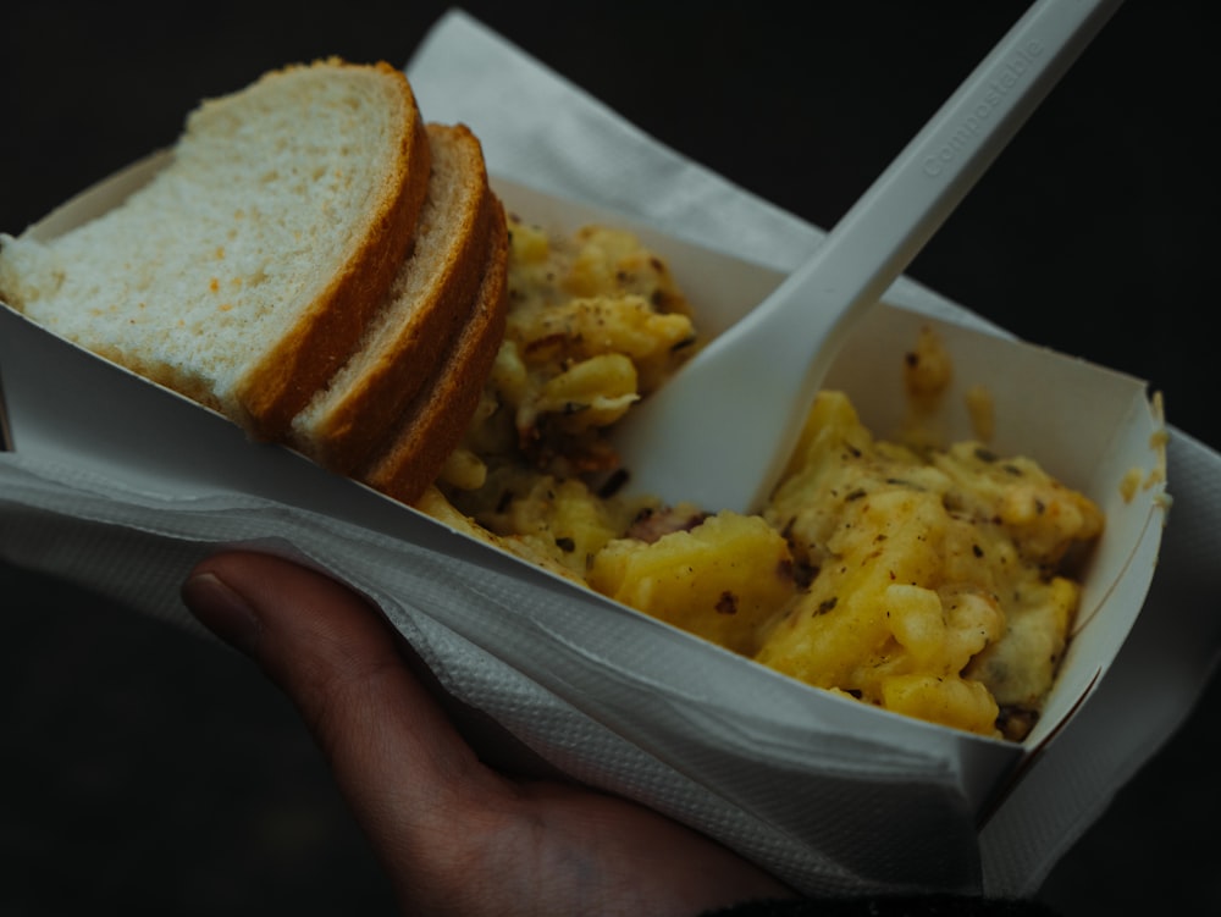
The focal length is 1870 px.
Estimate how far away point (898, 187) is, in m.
0.357
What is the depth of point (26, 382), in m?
0.357
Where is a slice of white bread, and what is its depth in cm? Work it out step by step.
Position in the image: (409, 311)
Opposite edges: (333, 468), (478, 141)
Apparent size = √((478 − 333)² + (468 − 141)²) = 358 px
Real size ≈ 6.5 cm
Distance = focal length × real size / apparent size = 1870 × 6.5 / 358 = 34.0 cm
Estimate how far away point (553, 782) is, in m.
0.347
